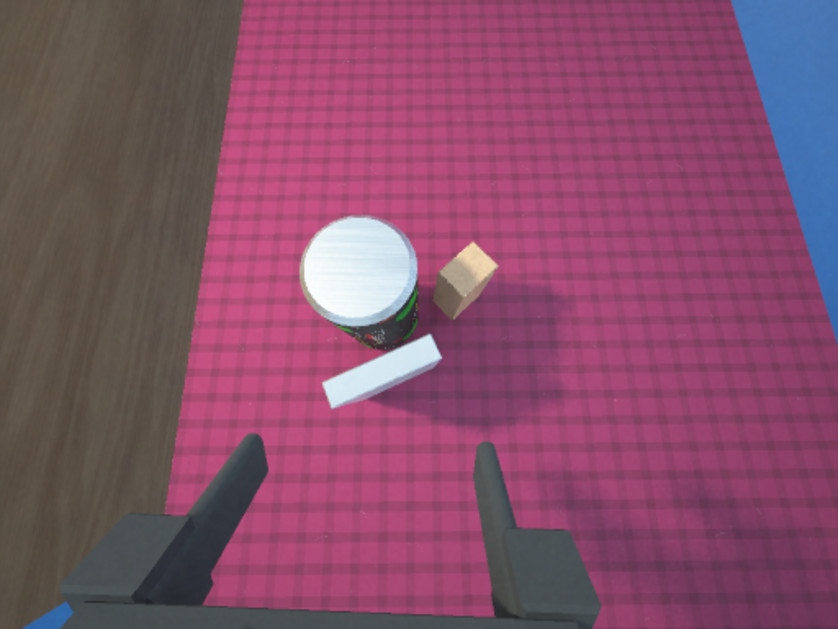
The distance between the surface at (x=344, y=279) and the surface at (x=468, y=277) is 9 cm.
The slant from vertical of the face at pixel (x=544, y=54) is 90°.
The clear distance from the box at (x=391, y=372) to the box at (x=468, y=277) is 4 cm.
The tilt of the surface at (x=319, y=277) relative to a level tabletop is 0°.
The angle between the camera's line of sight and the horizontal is 77°.
